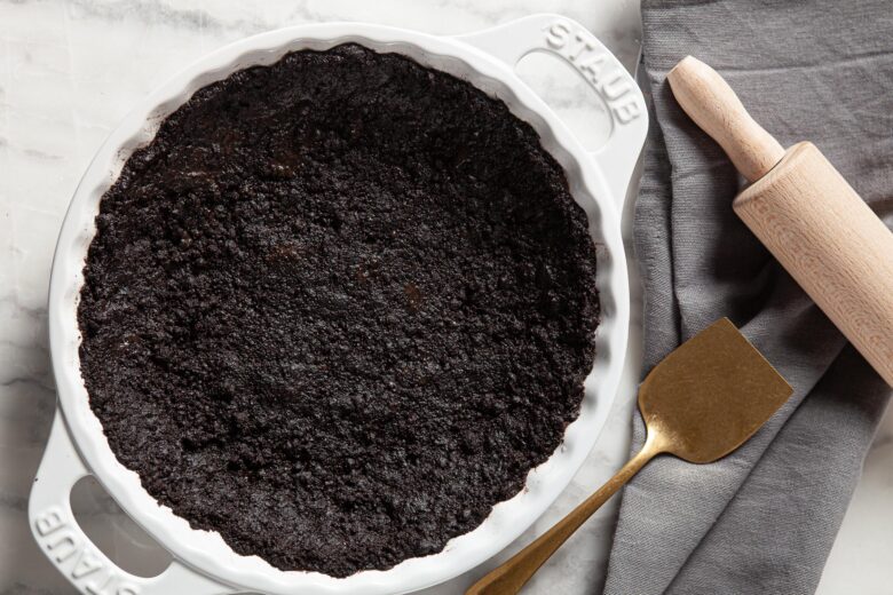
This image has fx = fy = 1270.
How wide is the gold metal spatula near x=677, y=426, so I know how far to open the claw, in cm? Something like 5 centimeters.
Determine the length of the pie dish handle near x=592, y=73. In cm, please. Roughly 8 centimeters at its longest.
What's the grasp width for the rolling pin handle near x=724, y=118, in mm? Just about 20 millimeters.
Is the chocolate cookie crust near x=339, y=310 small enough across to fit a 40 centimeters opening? yes
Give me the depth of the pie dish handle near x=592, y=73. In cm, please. Approximately 56 centimeters.
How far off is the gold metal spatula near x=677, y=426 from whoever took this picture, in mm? Close to 593 millimeters.
